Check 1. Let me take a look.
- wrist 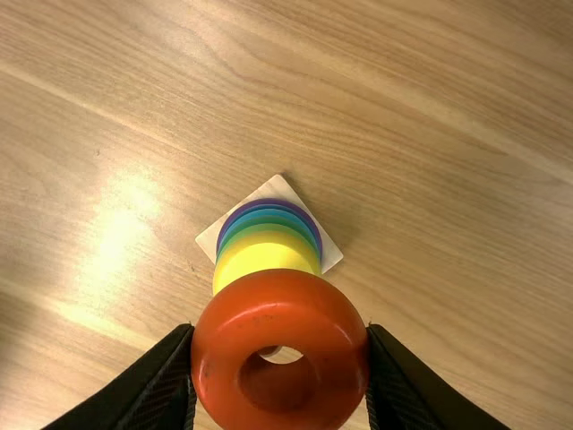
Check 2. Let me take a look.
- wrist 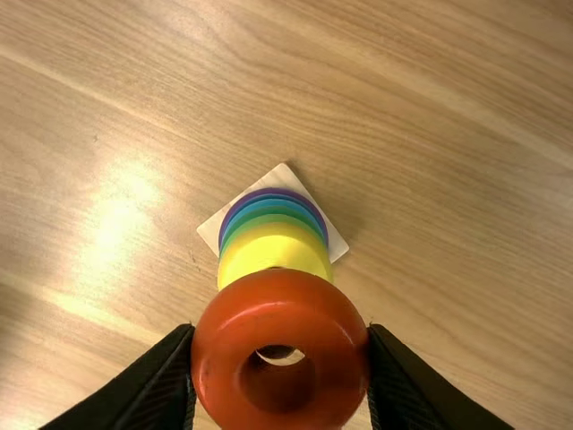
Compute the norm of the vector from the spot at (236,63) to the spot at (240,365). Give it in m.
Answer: Roughly 0.236 metres.
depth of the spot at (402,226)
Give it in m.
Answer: Roughly 0.283 metres.
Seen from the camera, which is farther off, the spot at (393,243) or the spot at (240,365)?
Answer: The spot at (393,243).
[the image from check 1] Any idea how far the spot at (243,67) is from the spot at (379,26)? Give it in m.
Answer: Roughly 0.113 metres.
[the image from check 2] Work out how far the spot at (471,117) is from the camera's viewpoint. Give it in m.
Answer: Roughly 0.274 metres.
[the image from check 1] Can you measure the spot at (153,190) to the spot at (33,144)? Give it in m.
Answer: Roughly 0.102 metres.
